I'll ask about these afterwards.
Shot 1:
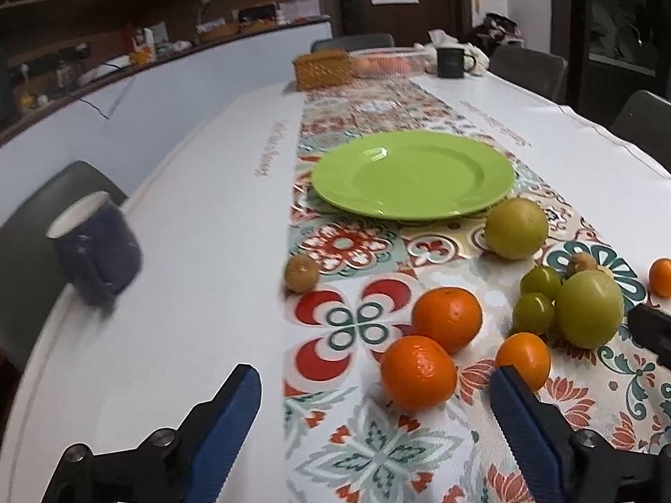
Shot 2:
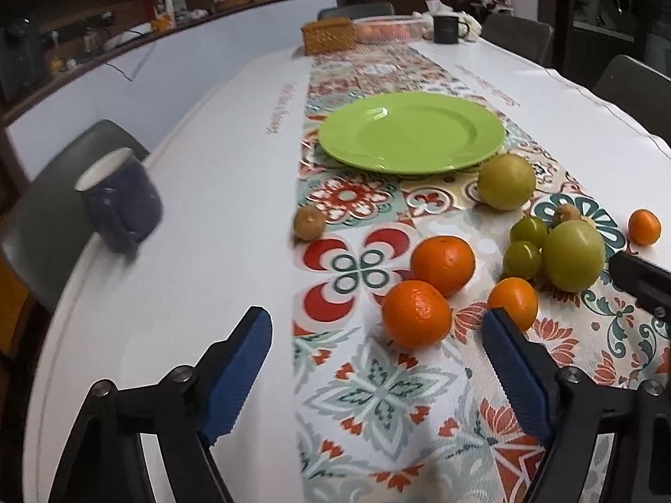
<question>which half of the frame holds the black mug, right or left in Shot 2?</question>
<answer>Left.</answer>
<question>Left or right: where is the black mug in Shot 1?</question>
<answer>Left.</answer>
